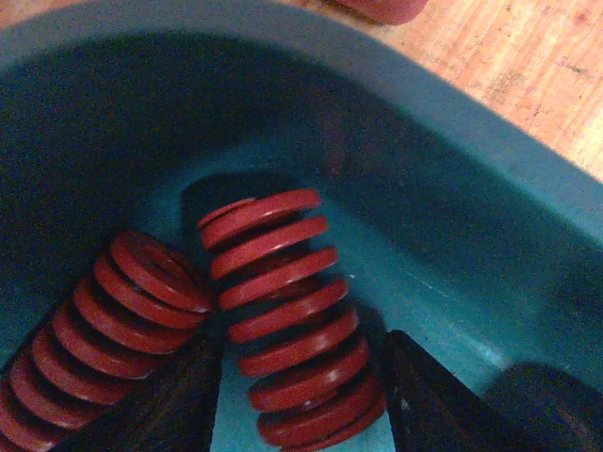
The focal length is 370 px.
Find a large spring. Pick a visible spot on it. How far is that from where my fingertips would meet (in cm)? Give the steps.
Where the fingertips would meet: at (301, 350), depth ~ 9.6 cm
Large spring: at (318, 397), depth ~ 7.8 cm
Ahead = object depth - fingertip depth = 7.8 - 9.6 = -1.8 cm
Right of the fingertips ~ 0.3 cm
Down from the fingertips ~ 0.4 cm
Straight-line distance = sqrt(ahead**2 + right**2 + down**2) = sqrt((-1.8)**2 + 0.3**2 + 0.4**2) = 1.9 cm
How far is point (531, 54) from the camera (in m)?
0.10
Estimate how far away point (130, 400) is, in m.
0.06
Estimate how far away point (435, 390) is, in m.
0.06
